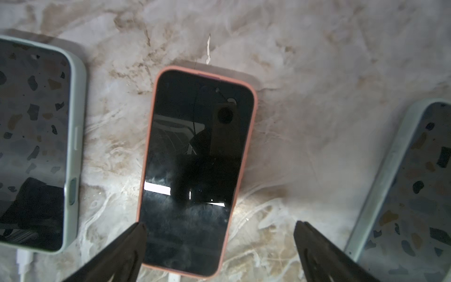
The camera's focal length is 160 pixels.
Which side of the fingers is the phone near (x=204, y=105) on, and how far over? (Unit: cm) Answer: 1.4 cm left
After going 10 cm forward, am I still short of the phone near (x=204, y=105)? Answer: no
Given the wrist camera frame, should the end effector be moved up or down to point directly at the phone near (x=204, y=105)? Answer: up
